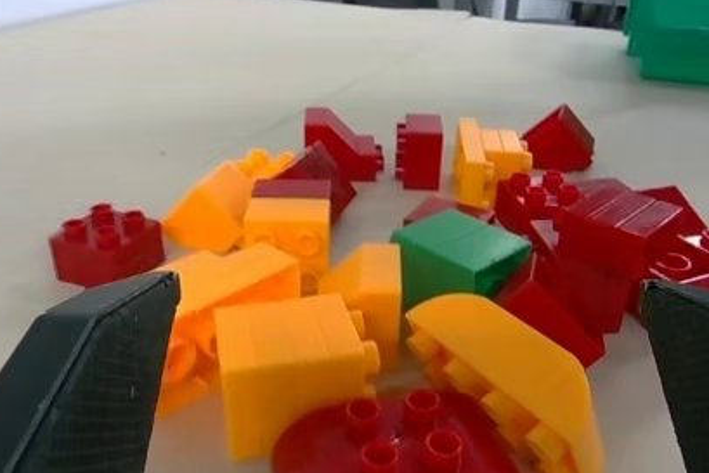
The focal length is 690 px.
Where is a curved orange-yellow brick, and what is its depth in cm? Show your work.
Position in the image: (510, 380)
Endpoints: (428, 302), (602, 456)
Apparent span = sqrt((602 - 428)**2 + (456 - 302)**2) = 232 px
True span ~ 5.8 cm
Distance = focal length * true span / apparent span = 690 * 5.8 / 232 = 17.2 cm
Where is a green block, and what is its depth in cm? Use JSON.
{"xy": [460, 257], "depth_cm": 21.2}
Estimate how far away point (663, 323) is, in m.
0.097
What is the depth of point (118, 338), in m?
0.078
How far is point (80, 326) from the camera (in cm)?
7.3
